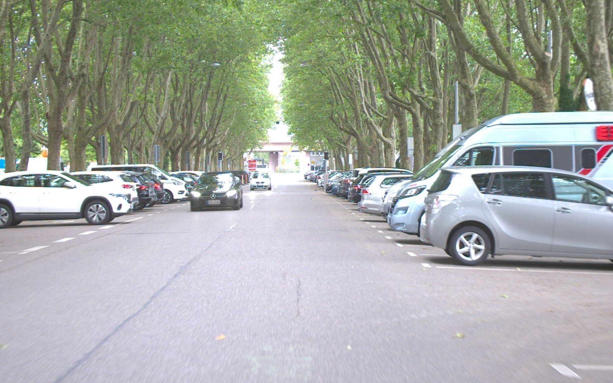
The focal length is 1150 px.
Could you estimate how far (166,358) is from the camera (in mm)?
9492

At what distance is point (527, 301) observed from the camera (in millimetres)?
13724

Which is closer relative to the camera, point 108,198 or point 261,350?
point 261,350

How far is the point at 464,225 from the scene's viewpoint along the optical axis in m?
18.1

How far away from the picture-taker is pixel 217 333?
10.7m

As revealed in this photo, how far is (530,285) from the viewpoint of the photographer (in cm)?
1564

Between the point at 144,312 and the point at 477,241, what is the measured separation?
7.37 m

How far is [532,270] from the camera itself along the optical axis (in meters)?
18.1

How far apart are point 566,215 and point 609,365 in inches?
353

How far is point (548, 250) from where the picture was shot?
18.1 metres

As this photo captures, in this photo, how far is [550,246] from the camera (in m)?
18.1

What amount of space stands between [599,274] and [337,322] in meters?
7.27

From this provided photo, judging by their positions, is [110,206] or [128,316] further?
[110,206]

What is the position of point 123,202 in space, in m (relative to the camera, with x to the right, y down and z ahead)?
(-5.20, 0.30, 32.67)

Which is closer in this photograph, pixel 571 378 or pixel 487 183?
pixel 571 378

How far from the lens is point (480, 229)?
18.1 meters

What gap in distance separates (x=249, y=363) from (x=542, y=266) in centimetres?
1057

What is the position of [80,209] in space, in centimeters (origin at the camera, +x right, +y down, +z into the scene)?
(-640, 51, 3260)

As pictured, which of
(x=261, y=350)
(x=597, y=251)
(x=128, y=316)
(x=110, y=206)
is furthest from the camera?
(x=110, y=206)

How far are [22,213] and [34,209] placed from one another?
0.37 metres

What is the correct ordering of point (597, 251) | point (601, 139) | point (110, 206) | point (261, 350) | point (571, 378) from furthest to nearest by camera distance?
point (110, 206), point (601, 139), point (597, 251), point (261, 350), point (571, 378)

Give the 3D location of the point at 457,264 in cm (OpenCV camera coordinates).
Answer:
(240, 117, 1838)

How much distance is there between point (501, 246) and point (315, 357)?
9.36 meters
